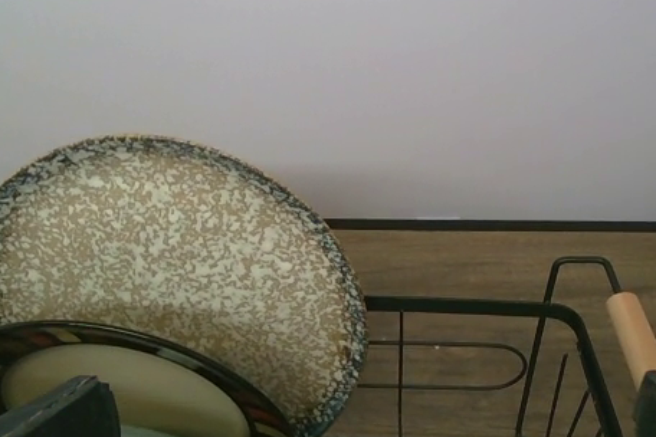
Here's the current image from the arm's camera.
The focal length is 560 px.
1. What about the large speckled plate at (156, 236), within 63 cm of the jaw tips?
yes
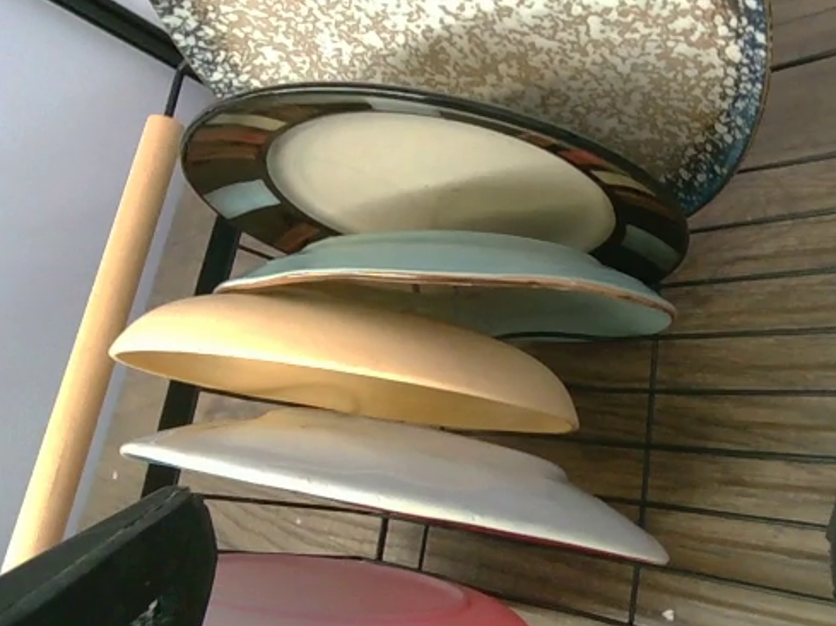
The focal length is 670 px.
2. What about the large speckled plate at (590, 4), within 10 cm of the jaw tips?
no
